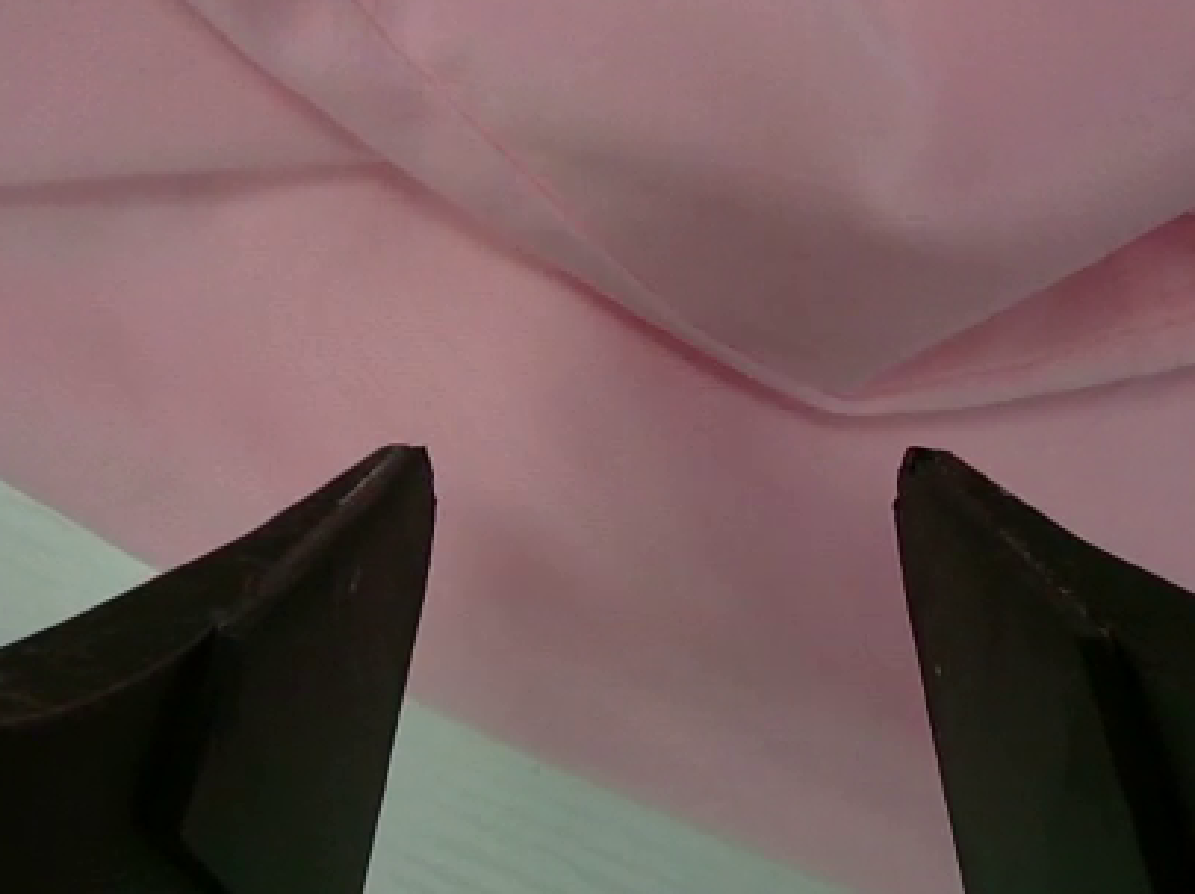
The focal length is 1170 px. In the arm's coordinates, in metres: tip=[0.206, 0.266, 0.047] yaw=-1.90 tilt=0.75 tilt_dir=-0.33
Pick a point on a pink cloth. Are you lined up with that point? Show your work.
Pink cloth: pixel (653, 63)
Where the gripper would land if it went straight down: (664, 409)
Offset right in the picture ≈ 0.000 m
Offset up in the picture ≈ 0.051 m
Picture right, in the arm's axes = (cos(yaw), sin(yaw)) = (cos(-1.90), sin(-1.90)) = (-0.323, -0.946)
Picture up, in the arm's axes = (-sin(yaw), cos(yaw)) = (0.946, -0.323)
Move = offset right × picture right + offset up × picture up = 0.000 × (-0.323, -0.946) + 0.051 × (0.946, -0.323) = (0.048, -0.016) m
Goal = tip + move = (0.206, 0.266) + (0.048, -0.016) = (0.254, 0.250) m
Length of the move = √(0.048² + (-0.016)²) = 0.051 m
Lined up (within 0.02 m)? 0.051 ≥ 0.02, so no
